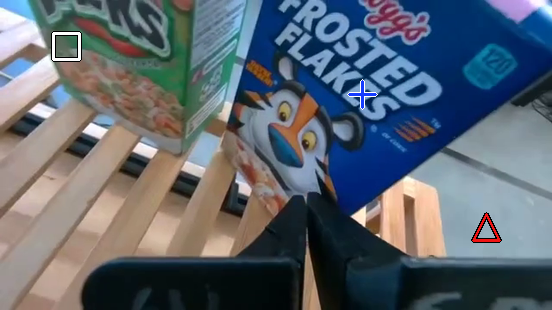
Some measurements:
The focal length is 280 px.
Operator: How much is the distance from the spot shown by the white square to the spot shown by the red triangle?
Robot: 2092 mm
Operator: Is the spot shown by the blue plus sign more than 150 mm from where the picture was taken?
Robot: No
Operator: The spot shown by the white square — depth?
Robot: 114 mm
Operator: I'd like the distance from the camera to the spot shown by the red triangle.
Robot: 1663 mm
